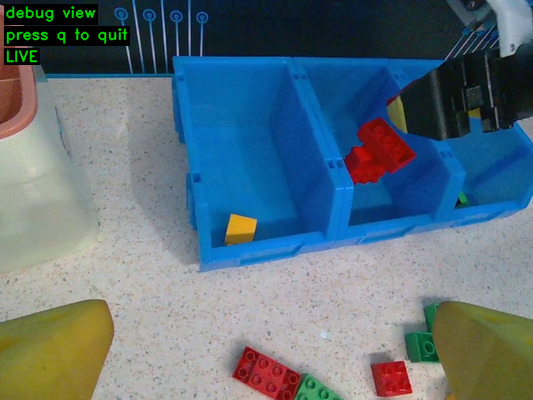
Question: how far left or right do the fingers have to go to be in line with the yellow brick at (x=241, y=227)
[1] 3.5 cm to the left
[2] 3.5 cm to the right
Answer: 1

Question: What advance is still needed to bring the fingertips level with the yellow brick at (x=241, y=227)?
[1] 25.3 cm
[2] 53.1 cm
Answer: 1

